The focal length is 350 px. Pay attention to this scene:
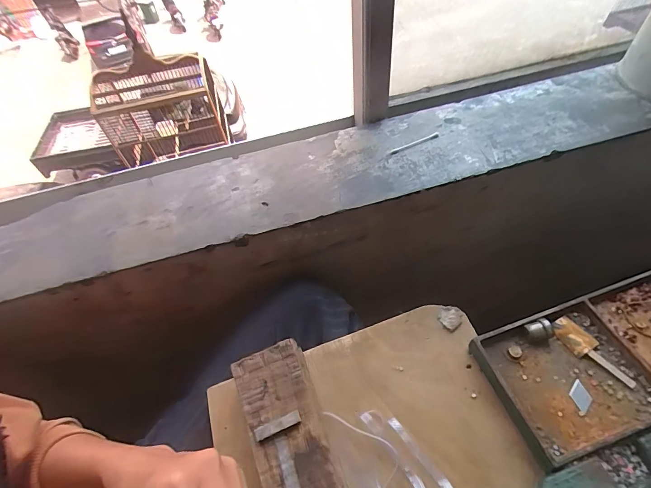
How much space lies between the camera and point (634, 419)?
1.090 feet

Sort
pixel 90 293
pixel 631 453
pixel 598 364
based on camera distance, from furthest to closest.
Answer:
pixel 90 293 > pixel 598 364 > pixel 631 453

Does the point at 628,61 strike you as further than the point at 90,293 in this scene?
Yes

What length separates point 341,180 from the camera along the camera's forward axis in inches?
17.86

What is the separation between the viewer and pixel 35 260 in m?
0.415

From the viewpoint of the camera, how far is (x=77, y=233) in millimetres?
437

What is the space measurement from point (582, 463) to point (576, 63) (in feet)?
1.960

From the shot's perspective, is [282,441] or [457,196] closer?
[282,441]

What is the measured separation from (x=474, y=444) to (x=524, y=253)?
44.2 centimetres

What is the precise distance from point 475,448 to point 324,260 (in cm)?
27.7

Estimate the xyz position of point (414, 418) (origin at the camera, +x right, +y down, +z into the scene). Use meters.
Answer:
(0.094, 0.185, 0.369)

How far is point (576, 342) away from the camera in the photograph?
0.374 m

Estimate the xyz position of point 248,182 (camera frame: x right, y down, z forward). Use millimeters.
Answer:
(-102, -81, 461)

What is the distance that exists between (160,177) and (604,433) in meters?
0.582

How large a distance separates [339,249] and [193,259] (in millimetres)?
191

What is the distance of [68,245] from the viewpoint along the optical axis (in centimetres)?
42.6

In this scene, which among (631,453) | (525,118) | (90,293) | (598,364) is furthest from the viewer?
(525,118)

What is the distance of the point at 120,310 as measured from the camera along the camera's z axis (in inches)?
17.72

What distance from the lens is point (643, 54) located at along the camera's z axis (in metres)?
0.474

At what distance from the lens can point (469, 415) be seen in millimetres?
360

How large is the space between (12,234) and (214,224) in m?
0.256

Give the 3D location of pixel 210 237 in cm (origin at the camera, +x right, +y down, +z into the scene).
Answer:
(-13.5, -0.8, 41.0)
